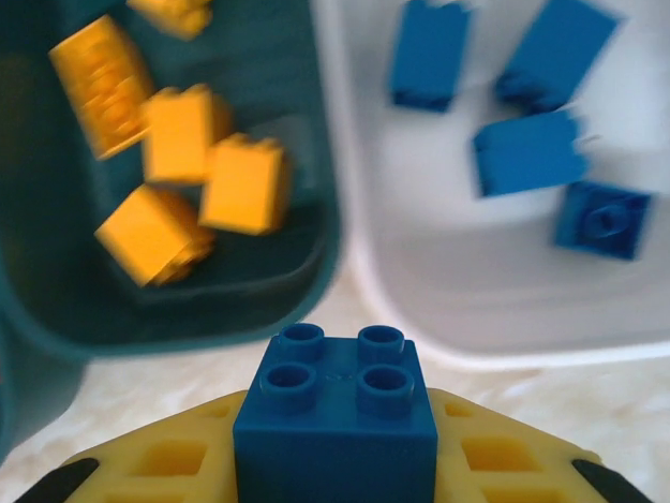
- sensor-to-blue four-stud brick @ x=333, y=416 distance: 6.1 centimeters.
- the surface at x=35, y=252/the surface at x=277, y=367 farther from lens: The surface at x=35, y=252.
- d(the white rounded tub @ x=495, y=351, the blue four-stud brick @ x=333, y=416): 18.5 centimeters.
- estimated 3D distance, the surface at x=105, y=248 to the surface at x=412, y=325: 18.4 centimeters.
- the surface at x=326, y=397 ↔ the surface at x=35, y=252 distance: 20.4 centimeters.
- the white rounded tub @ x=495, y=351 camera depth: 22.3 centimeters.
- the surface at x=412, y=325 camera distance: 22.8 centimeters.
